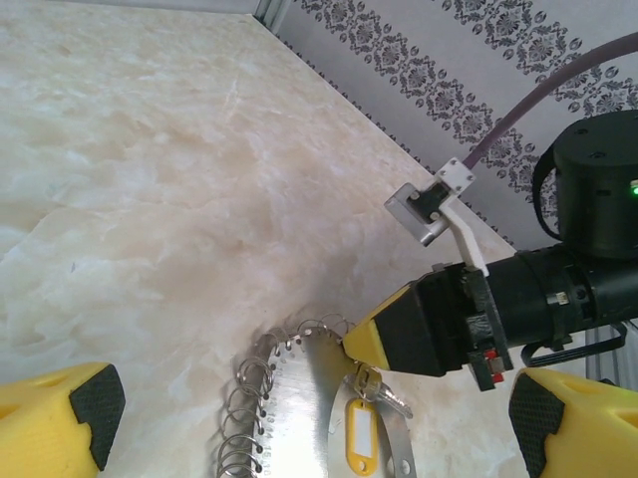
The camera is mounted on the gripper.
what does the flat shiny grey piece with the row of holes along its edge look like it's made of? Metal
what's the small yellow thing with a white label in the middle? A key tag
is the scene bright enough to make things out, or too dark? Bright enough
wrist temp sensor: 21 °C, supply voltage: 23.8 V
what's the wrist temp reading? 21 °C
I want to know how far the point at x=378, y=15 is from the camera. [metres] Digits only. 0.643
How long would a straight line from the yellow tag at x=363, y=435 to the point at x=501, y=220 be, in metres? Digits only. 0.514
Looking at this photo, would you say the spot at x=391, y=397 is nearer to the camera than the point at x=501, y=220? yep
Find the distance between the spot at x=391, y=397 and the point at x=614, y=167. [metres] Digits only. 0.203
